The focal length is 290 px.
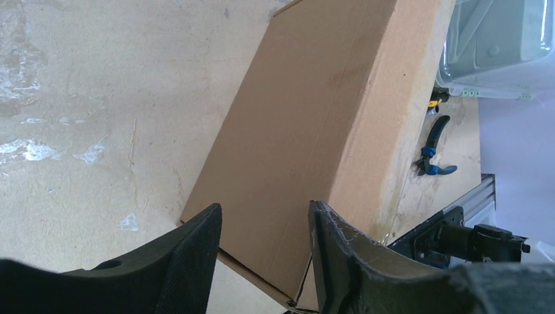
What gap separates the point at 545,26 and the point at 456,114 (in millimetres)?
359

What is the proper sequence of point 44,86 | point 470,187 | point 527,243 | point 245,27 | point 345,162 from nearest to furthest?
1. point 345,162
2. point 44,86
3. point 245,27
4. point 527,243
5. point 470,187

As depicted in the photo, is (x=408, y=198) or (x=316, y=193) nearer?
(x=316, y=193)

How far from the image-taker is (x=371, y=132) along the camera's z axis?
17.3 centimetres

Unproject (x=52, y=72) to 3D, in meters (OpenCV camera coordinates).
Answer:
(-0.178, -0.067, 0.232)

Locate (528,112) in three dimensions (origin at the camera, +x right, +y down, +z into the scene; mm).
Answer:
(579, -102, 644)

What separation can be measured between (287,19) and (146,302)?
296 mm

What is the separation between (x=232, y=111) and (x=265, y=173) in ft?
0.393

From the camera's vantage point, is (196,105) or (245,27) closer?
(196,105)

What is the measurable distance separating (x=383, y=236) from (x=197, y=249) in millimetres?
127

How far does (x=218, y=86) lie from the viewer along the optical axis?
0.309 meters

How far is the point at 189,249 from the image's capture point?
95 millimetres

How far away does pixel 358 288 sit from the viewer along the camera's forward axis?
0.244 feet

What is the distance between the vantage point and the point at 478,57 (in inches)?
12.66

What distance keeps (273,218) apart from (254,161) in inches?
2.42

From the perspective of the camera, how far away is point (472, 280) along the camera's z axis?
0.118 ft

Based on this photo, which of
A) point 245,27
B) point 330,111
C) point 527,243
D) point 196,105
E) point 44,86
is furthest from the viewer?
point 527,243

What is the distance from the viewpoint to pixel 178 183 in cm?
29.1

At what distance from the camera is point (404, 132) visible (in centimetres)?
19.0

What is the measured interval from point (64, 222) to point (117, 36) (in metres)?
0.164

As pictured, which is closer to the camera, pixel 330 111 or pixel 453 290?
pixel 453 290

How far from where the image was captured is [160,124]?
279 millimetres

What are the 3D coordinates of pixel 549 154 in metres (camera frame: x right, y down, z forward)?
(0.616, -0.005, 0.630)
